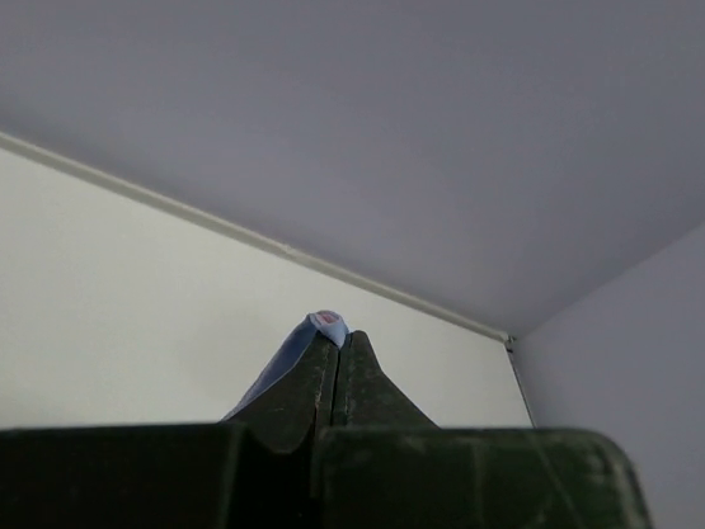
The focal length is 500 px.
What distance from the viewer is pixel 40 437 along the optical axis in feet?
0.112

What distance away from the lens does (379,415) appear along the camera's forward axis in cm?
8.2

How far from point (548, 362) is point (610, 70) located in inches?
22.47

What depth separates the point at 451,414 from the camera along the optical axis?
75.4cm

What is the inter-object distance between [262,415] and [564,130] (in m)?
0.669

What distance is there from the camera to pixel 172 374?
19.91 inches

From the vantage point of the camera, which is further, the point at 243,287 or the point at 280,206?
the point at 280,206

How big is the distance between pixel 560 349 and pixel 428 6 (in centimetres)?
69.2

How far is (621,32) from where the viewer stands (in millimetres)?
556

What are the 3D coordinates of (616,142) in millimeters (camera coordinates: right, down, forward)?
(361, -166, 672)

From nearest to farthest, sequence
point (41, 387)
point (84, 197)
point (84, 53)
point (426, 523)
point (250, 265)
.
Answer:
point (426, 523), point (41, 387), point (84, 53), point (84, 197), point (250, 265)

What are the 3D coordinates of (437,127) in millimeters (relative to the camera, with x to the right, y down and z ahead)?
(107, -172, 631)

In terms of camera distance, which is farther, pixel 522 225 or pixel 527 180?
pixel 522 225

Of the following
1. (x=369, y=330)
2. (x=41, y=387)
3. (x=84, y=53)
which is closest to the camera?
(x=41, y=387)

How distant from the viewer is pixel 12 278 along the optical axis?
477 mm

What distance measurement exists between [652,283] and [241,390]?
719 mm

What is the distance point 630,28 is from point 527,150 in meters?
0.176

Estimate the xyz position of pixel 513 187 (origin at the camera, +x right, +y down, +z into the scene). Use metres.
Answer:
(0.234, -0.112, 0.718)

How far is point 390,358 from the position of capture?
0.746 metres

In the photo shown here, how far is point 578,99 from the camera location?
0.617 meters

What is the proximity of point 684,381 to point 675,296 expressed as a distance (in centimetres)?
14.3

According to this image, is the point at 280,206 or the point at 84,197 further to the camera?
the point at 280,206

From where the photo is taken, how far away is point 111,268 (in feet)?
1.801
